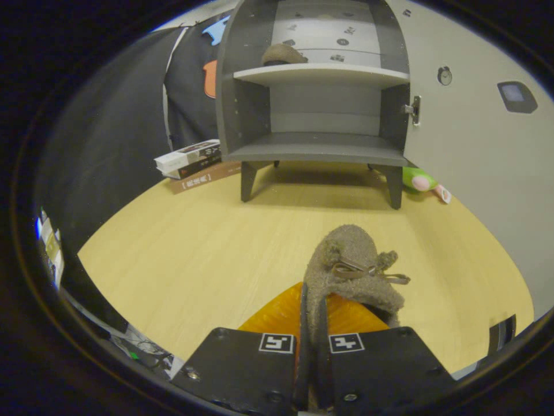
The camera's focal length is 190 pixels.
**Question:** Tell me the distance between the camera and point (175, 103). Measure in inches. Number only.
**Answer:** 30.0

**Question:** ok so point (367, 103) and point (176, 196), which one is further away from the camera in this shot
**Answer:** point (176, 196)

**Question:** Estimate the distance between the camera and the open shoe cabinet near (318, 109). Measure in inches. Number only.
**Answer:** 18.1

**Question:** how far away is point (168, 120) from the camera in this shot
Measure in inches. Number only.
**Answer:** 33.1

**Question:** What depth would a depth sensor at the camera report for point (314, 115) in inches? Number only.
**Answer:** 18.7

